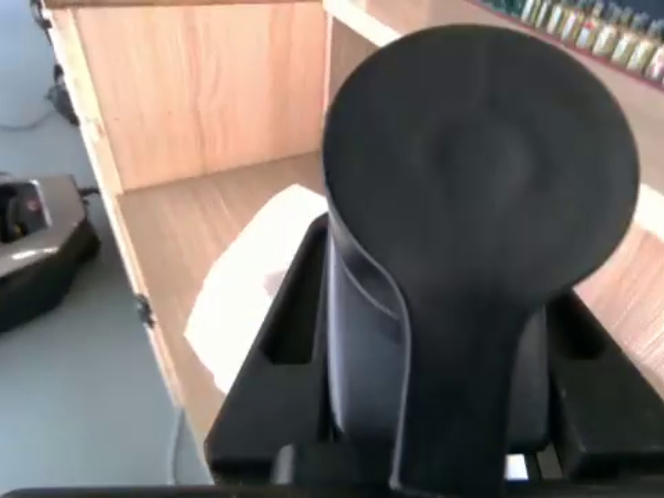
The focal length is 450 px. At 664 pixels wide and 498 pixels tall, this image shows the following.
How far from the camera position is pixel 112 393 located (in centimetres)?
124.4

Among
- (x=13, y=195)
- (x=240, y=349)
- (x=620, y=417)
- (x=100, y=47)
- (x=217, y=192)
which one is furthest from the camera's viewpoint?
(x=13, y=195)

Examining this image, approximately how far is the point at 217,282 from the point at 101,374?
0.988 meters

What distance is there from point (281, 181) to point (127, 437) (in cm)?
82.4

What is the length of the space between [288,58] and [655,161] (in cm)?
52.4

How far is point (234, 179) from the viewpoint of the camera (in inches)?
29.69

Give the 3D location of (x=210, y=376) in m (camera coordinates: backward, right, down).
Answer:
(-0.483, -0.125, 0.133)

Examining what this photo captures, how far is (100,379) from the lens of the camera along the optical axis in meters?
1.272

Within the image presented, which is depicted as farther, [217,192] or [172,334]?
[217,192]

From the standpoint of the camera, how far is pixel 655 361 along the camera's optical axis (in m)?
0.478

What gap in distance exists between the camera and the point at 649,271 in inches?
18.16

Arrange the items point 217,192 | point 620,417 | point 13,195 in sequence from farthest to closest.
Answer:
point 13,195 → point 217,192 → point 620,417

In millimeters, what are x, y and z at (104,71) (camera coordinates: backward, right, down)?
(-597, -288, -227)

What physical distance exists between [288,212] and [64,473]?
3.107ft

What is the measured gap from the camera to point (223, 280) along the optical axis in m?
0.498

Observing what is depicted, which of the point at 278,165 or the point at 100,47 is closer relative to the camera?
the point at 100,47

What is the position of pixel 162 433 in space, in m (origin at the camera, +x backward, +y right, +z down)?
(-1.175, -0.424, 0.466)

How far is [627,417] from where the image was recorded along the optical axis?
0.068 metres

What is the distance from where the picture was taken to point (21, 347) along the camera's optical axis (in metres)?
1.319

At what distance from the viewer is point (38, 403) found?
120.8 centimetres

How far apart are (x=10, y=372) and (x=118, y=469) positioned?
0.421 m

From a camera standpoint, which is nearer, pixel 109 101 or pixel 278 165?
pixel 109 101

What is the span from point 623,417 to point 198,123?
0.699 m
